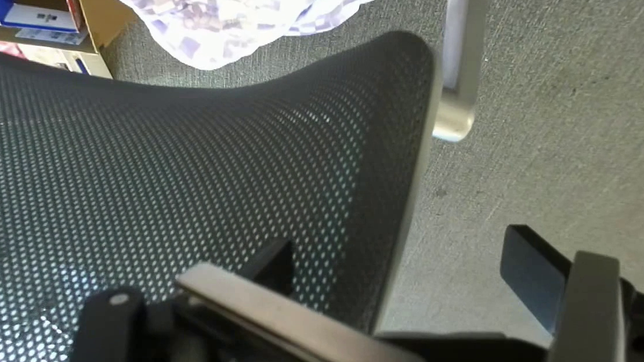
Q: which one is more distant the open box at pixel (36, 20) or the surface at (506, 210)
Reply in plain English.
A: Checking the open box at pixel (36, 20) against the surface at (506, 210), the farther from the camera turns out to be the surface at (506, 210).
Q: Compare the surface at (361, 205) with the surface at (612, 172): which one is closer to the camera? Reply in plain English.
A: In the comparison between the surface at (361, 205) and the surface at (612, 172), the closer to the camera is the surface at (361, 205).
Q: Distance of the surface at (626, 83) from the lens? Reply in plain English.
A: By my estimate, the surface at (626, 83) is 1.27 metres from the camera.
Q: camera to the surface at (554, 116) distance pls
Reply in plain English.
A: The surface at (554, 116) has a depth from the camera of 1.39 metres.
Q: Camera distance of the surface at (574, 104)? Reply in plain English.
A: The camera's distance to the surface at (574, 104) comes out to 1.34 metres.
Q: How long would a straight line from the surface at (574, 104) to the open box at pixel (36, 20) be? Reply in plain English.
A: A string stretched from the surface at (574, 104) to the open box at pixel (36, 20) would measure 1.50 metres.
